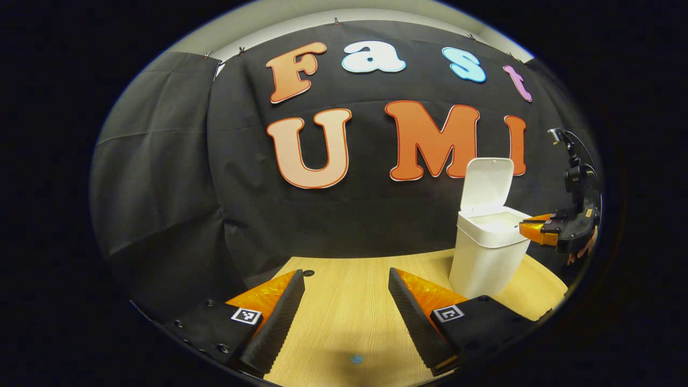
Question: What margin of depth does the point at column 250, row 172 have over the wooden table at column 349, row 317?
Answer: 234 mm

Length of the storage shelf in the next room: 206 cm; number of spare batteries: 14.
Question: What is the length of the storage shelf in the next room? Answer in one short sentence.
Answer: The storage shelf in the next room is 206 cm long.

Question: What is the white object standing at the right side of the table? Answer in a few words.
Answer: A bin with its lid open

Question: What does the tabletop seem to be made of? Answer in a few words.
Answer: Light-coloured wood

Question: what is distance of the point at column 421, row 102 to the camera
Answer: 446 mm

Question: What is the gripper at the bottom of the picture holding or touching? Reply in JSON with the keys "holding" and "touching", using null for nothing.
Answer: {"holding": null, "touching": null}

Question: Is the point at column 245, row 231 in excess of 330 mm from the lens? Yes or no?
Answer: yes

Question: Guess how far the point at column 459, row 262 is from the lens.
Answer: 373 mm

